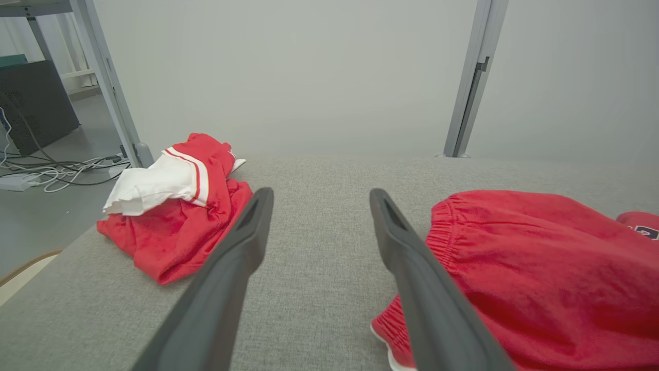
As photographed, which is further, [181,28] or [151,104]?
[151,104]

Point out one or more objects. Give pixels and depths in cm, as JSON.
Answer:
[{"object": "garment", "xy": [536, 277], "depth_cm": 14.3}, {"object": "table leg", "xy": [110, 87], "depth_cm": 75.3}]

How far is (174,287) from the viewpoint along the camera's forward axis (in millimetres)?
211

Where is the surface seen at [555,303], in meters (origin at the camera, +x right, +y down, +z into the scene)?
(0.129, 0.070, 0.137)

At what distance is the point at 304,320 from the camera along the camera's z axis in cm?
18.6

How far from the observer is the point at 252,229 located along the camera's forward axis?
0.08 meters

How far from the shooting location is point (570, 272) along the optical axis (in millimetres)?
139

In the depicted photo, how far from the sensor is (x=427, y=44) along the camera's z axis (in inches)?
23.33

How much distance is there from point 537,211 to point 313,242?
19.3cm

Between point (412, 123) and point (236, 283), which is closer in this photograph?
point (236, 283)

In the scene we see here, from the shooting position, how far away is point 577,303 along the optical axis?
0.14 m

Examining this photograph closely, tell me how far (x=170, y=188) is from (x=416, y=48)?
1.989 ft

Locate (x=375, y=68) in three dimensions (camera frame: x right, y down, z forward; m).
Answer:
(0.118, -0.280, 0.631)

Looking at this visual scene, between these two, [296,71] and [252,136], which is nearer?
[296,71]

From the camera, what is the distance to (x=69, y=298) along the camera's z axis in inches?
8.10

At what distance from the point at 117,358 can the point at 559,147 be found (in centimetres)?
96.8

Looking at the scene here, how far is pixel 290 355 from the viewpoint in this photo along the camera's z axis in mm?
167

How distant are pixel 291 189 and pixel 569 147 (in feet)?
2.64
